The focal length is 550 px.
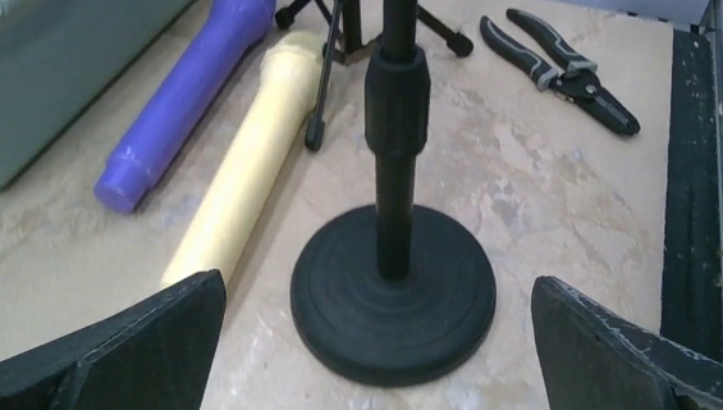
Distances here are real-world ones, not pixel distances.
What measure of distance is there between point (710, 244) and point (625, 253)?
0.179ft

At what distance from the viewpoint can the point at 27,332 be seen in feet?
0.975

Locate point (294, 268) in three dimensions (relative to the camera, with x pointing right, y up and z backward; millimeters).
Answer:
(-35, -34, -301)

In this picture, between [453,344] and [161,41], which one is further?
[161,41]

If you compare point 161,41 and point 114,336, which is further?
point 161,41

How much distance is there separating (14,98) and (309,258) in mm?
208

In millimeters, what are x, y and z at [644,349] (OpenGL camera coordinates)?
(48, -24, -90)

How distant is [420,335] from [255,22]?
0.967ft

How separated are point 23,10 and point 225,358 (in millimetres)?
226

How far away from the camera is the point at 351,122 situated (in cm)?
39.9

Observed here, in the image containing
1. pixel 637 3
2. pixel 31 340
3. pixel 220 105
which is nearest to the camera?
pixel 31 340

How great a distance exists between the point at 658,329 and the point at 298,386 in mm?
189

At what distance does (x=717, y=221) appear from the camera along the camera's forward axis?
0.327 meters

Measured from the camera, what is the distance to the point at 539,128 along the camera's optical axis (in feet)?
1.270

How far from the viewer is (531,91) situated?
416 mm

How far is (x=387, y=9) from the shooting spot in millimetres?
178

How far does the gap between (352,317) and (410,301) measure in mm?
30

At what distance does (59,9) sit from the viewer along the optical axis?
35.7cm

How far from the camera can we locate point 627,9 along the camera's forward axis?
540 mm

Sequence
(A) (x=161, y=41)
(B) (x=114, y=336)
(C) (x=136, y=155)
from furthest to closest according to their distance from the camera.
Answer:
(A) (x=161, y=41) > (C) (x=136, y=155) > (B) (x=114, y=336)

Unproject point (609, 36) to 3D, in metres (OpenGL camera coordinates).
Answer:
(0.217, 0.147, -0.464)

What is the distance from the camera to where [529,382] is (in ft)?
0.872

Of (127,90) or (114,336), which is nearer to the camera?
(114,336)
